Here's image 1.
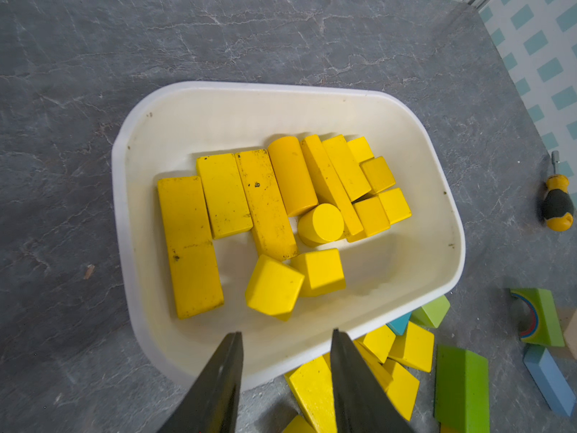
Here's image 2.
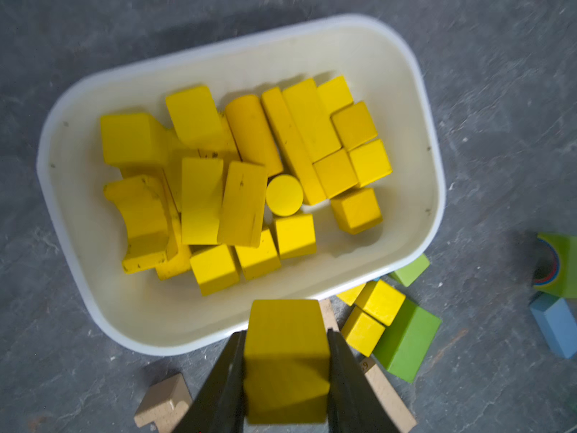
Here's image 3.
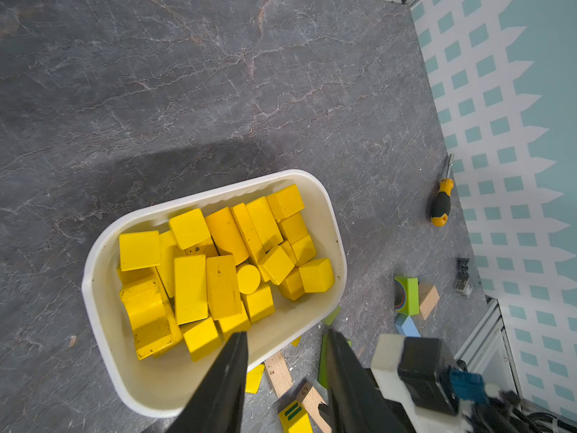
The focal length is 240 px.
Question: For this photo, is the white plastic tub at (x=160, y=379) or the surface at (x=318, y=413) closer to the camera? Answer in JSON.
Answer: {"answer": "white plastic tub at (x=160, y=379)"}

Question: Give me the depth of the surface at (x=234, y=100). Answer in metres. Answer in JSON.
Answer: {"answer_m": 0.311}

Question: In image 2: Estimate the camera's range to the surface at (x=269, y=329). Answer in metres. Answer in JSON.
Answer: {"answer_m": 0.087}

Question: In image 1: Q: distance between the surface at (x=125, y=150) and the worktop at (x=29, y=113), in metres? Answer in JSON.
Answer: {"answer_m": 0.114}

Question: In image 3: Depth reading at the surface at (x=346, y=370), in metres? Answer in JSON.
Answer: {"answer_m": 0.074}

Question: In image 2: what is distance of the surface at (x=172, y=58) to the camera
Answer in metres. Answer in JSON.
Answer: {"answer_m": 0.139}

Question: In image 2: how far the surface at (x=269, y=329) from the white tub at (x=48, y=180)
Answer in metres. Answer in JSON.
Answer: {"answer_m": 0.148}

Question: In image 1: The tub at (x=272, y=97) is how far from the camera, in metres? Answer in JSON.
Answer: {"answer_m": 0.170}

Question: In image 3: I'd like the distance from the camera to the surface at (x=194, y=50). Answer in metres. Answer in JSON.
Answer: {"answer_m": 0.288}

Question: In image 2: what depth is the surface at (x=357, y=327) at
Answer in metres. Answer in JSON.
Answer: {"answer_m": 0.224}

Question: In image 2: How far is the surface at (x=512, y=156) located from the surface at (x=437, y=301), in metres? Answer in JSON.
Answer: {"answer_m": 0.165}

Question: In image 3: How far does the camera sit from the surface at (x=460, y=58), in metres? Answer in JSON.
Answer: {"answer_m": 0.530}

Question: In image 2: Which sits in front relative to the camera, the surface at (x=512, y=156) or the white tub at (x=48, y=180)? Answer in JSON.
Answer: {"answer": "white tub at (x=48, y=180)"}

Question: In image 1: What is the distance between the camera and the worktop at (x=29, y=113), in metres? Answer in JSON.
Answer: {"answer_m": 0.164}

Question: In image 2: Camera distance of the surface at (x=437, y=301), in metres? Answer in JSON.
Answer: {"answer_m": 0.253}

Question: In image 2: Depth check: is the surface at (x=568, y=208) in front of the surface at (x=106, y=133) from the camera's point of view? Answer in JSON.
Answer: {"answer": false}

